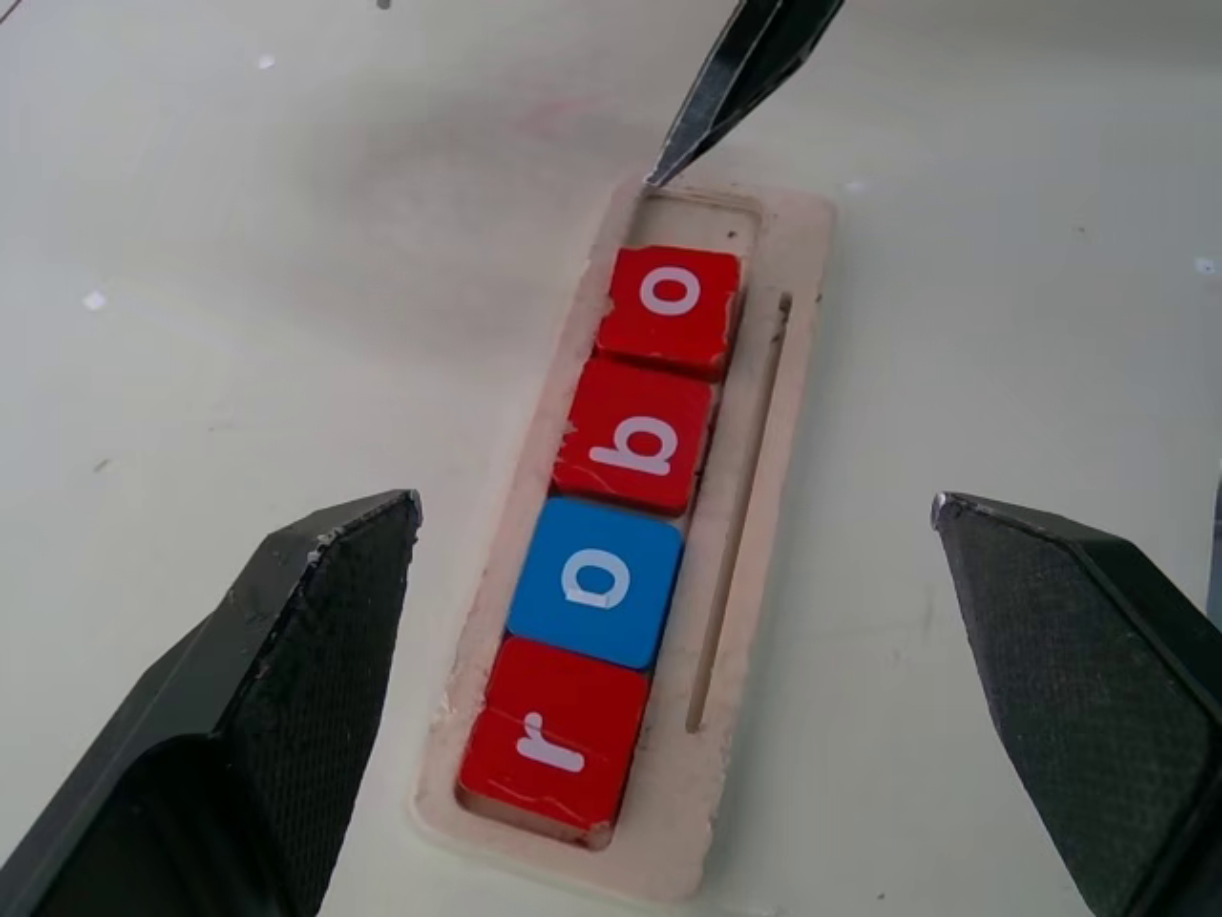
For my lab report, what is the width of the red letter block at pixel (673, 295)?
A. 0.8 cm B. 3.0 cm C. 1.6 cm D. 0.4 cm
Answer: B
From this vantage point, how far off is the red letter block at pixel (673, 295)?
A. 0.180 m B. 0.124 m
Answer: A
